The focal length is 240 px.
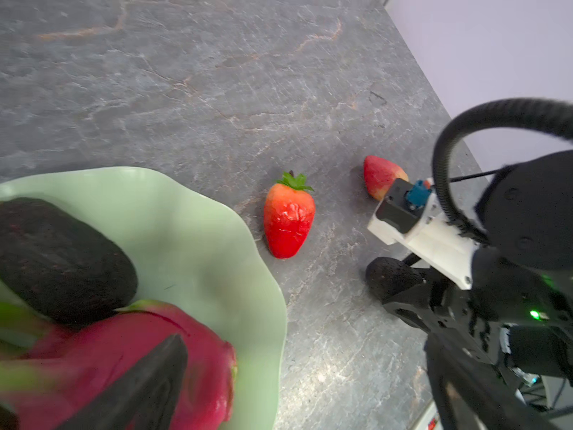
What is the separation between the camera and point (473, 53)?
0.510 meters

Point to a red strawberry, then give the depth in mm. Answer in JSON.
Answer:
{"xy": [289, 219], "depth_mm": 246}

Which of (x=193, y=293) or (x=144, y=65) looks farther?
(x=144, y=65)

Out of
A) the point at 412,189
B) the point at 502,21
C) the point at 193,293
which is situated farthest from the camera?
the point at 502,21

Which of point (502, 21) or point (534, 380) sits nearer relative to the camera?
point (534, 380)

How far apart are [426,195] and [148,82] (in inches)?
12.25

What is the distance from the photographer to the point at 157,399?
0.284 ft

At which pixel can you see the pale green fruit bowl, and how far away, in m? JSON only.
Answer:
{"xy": [194, 223], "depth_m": 0.205}

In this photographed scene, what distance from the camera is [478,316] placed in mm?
179

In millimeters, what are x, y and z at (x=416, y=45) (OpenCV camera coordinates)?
(331, -403, 591)

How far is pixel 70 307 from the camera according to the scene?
0.158 meters

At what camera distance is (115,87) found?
0.879 ft

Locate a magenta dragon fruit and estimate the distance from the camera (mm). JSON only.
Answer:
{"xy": [208, 357], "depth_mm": 154}

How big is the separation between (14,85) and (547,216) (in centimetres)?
39.4

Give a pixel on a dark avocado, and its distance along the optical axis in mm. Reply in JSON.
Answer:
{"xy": [56, 256], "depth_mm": 151}

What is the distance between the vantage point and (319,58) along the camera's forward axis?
427 millimetres

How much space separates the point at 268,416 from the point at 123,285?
13.4 cm

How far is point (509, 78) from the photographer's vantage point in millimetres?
478

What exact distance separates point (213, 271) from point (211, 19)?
1.138ft

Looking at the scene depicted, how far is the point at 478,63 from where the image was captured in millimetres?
508

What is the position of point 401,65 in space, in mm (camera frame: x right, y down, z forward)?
(269, -327, 546)
